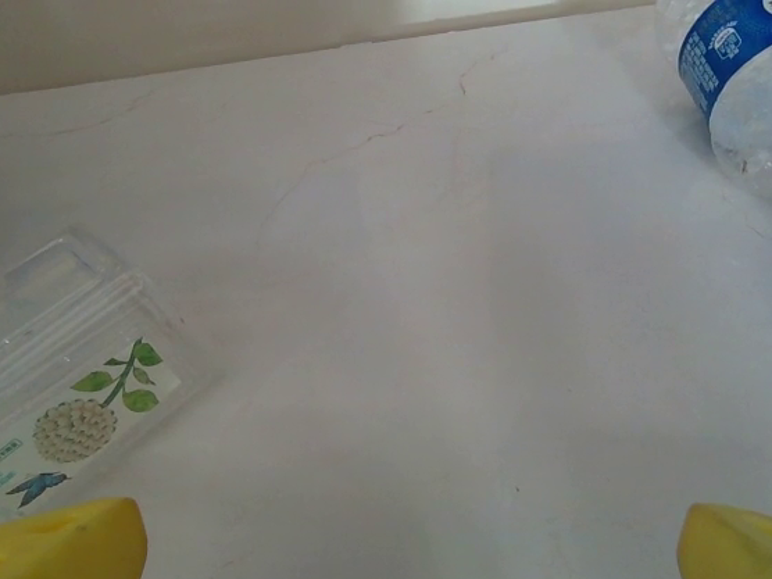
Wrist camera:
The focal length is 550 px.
The sideways direction that takes the gripper toward the blue-capped bottle near x=764, y=65 is right.
As viewed by the camera, the gripper fingers sit, relative to the blue label near x=736, y=28, on the left.
